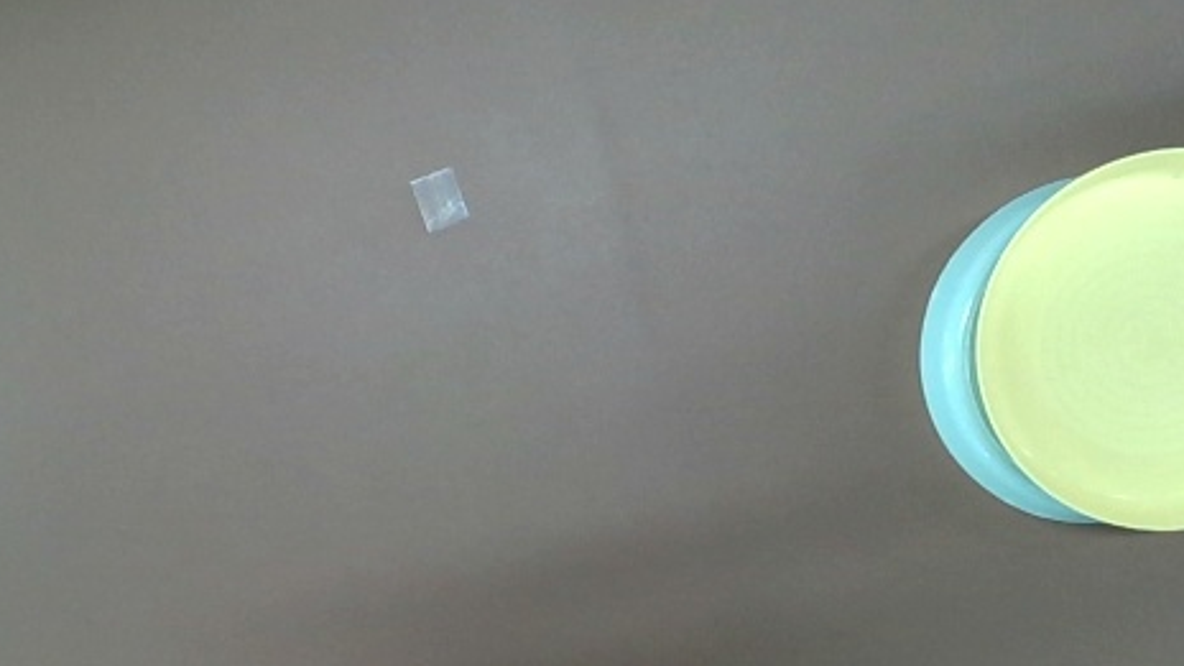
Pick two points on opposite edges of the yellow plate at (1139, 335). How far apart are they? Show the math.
Actual size: about 16.5 cm
Edges: (1121, 162), (1121, 524)
Apparent size = 524 - 162 = 362 px
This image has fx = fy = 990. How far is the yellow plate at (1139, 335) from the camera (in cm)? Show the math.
Distance from the camera = focal length * actual size / apparent size = 990 * 16.5 / 362 = 45.1 cm
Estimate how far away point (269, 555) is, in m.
0.566
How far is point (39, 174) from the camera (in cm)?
55.8
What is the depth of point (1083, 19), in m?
0.496
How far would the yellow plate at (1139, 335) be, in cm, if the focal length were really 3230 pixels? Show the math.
Distance from the camera = focal length * actual size / apparent size = 3230 * 16.5 / 362 = 147.2 cm
